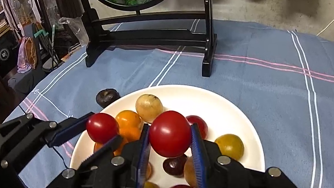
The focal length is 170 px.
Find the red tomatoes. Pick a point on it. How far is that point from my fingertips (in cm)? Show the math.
Where the fingertips would meet: at (172, 132), depth ≈ 12.9 cm
Red tomatoes: at (170, 132), depth ≈ 10.1 cm
Forward = object depth - fingertip depth = 10.1 - 12.9 = -2.8 cm
Right of the fingertips ≈ -0.2 cm
Down from the fingertips ≈ -0.8 cm
Distance = √(forward² + right² + down²) = √((-2.8)² + (-0.2)² + (-0.8)²) = 2.9 cm
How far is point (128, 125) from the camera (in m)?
0.231
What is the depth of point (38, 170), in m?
0.210
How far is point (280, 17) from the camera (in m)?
0.753
